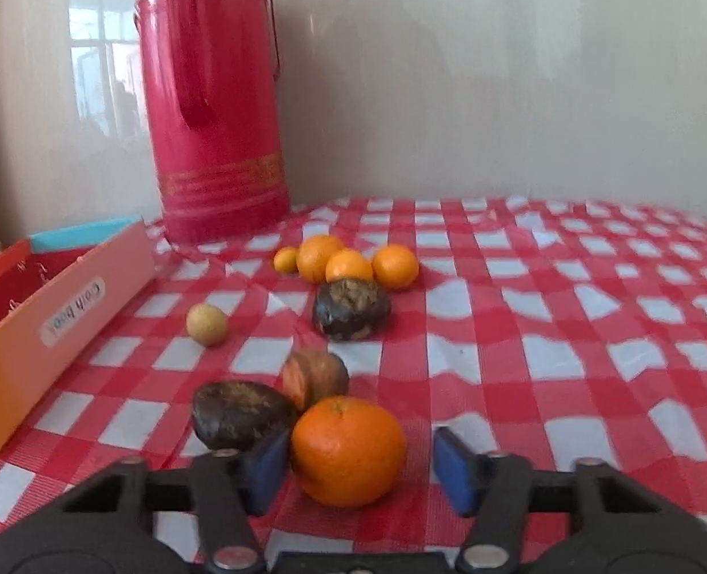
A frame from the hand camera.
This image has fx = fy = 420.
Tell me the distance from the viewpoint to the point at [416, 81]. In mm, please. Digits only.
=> 472
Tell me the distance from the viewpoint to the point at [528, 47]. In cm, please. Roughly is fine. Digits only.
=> 43
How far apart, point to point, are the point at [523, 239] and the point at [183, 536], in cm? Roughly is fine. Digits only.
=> 35
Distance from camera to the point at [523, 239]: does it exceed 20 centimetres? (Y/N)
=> Y
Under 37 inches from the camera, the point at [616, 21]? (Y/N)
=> Y
